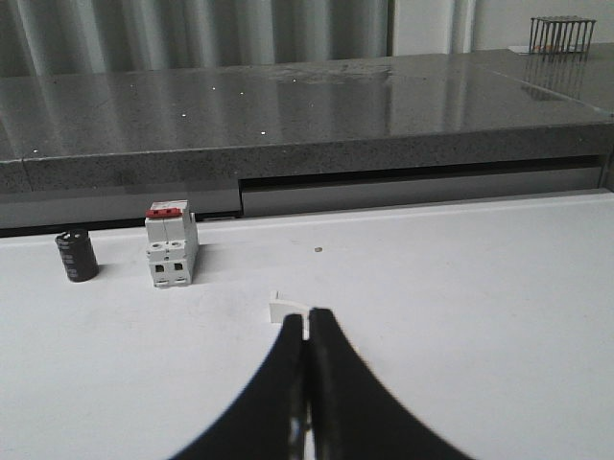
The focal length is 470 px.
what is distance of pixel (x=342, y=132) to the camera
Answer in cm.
56.7 cm
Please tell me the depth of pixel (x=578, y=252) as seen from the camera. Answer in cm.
48.7 cm
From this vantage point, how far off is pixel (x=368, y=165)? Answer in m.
0.556 m
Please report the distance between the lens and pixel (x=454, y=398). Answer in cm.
32.8 cm
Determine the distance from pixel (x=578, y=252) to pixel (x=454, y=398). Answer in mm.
254 mm
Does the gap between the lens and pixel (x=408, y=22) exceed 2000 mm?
nope
